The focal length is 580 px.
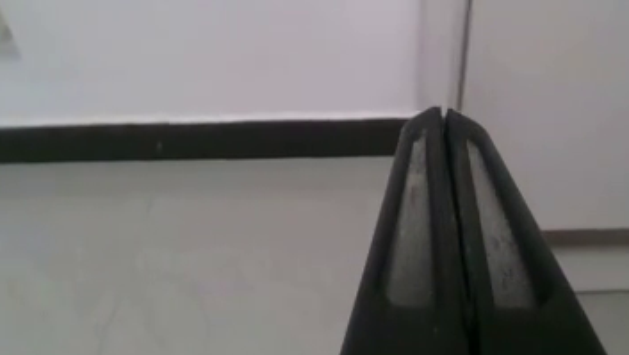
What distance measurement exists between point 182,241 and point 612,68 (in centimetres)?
47.5

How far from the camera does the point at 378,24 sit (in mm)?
606

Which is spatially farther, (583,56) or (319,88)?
(319,88)

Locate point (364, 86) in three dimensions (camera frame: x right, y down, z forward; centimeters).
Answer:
(5.7, -10.4, 66.1)

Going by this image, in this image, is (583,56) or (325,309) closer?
(583,56)

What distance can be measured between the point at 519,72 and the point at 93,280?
488mm

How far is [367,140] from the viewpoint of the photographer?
2.303ft

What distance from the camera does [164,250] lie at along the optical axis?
0.662 m

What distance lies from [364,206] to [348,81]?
5.67 inches

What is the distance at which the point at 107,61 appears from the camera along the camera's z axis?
0.660 meters

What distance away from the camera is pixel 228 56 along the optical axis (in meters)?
0.646

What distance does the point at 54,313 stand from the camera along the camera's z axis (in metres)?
0.628

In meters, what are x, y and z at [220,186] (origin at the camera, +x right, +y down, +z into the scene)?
(-0.110, 0.009, 0.711)

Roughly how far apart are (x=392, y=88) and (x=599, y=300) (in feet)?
1.051

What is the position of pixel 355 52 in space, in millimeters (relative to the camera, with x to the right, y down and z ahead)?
(45, -137, 632)

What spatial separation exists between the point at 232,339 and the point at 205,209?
16.6cm

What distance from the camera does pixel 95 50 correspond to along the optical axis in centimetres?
65.2

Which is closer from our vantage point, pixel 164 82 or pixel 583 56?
pixel 583 56

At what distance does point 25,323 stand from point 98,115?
237mm

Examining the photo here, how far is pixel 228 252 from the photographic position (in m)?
0.652

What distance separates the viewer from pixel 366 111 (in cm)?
68.5
